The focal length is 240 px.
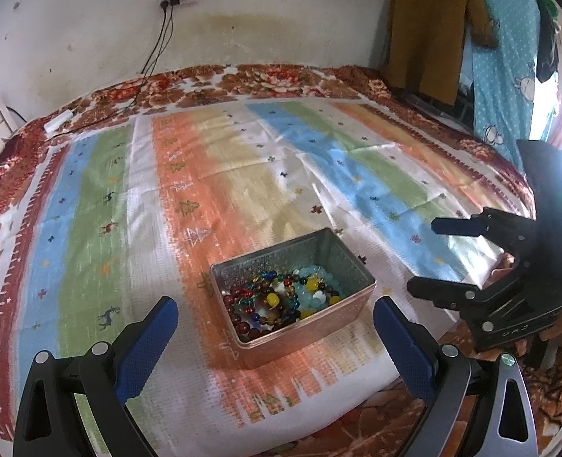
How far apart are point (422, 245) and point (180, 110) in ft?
2.553

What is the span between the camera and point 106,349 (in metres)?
0.061

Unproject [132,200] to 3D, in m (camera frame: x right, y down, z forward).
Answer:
(-0.263, -0.051, 0.369)

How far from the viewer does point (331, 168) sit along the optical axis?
48.7 cm

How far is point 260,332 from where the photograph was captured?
239mm

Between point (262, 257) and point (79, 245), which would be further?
point (79, 245)

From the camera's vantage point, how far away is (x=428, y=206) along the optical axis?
0.441 m

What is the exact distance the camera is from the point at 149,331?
0.081m

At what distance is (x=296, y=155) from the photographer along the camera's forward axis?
1.673 ft

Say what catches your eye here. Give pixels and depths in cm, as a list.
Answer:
- floral bedsheet (290, 82): 92.8 cm
- open metal tin (312, 332): 21.3 cm

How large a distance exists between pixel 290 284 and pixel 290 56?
1195 mm

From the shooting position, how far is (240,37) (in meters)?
0.851

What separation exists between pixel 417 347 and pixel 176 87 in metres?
1.066

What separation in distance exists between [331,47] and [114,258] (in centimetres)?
137.1

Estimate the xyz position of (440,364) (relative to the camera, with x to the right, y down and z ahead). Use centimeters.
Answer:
(5.5, 4.6, 5.9)

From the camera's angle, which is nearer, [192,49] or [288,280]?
[288,280]

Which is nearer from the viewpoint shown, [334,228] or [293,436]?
[293,436]

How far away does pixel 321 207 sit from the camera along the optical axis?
39.4 cm
